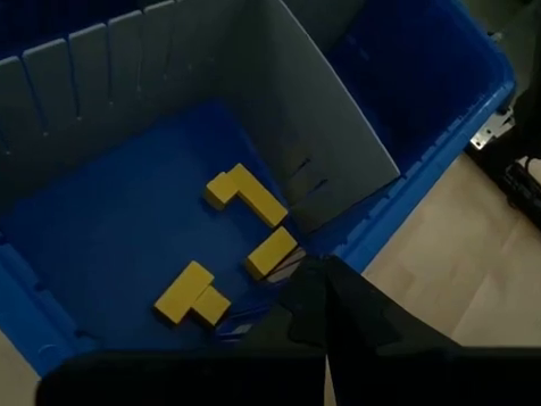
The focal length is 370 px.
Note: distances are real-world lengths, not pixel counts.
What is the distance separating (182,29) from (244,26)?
0.081 m

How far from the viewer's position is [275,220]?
44.1 cm

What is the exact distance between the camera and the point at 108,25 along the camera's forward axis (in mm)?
271

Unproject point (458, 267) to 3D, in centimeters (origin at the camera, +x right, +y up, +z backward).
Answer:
(29.1, -10.0, -55.1)

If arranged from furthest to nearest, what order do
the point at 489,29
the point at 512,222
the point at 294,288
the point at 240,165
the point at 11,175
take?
1. the point at 489,29
2. the point at 512,222
3. the point at 240,165
4. the point at 11,175
5. the point at 294,288

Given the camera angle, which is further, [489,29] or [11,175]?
[489,29]

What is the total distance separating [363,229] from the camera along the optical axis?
28.0 centimetres

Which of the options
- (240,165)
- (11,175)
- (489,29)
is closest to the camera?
(11,175)

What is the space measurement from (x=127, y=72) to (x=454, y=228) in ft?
1.698

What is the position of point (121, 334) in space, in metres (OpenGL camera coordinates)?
(-0.142, -0.126, -0.355)

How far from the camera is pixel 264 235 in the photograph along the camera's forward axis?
1.454ft

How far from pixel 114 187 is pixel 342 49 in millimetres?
403

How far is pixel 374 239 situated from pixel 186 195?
241 mm

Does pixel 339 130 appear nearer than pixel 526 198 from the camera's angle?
Yes

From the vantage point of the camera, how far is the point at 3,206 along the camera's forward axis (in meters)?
0.353

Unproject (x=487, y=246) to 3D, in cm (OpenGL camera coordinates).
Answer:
(36.1, -7.2, -59.1)

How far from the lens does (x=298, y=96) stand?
37.4cm

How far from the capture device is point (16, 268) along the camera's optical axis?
18.0 centimetres

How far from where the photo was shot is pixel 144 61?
0.334 metres

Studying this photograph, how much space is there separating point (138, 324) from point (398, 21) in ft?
1.626

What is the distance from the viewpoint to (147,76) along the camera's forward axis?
0.356m

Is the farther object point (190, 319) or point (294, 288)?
point (190, 319)

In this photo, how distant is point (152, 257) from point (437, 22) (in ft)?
1.463
